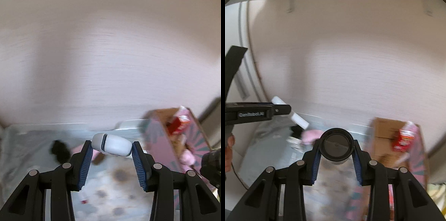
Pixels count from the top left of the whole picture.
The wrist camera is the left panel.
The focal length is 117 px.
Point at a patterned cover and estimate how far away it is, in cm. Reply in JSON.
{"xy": [105, 188], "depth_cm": 25.8}
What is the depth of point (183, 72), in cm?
27.2
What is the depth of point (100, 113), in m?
0.336
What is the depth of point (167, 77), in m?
0.277
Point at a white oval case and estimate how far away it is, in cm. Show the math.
Location: (111, 144)
Edge pixels: (91, 141), (131, 148)
Span in pixels = √((131 - 91)² + (148 - 141)²) = 41 px
True span ≈ 3.8 cm
Depth = focal length × true span / span in pixels = 117 × 3.8 / 41 = 10.8 cm
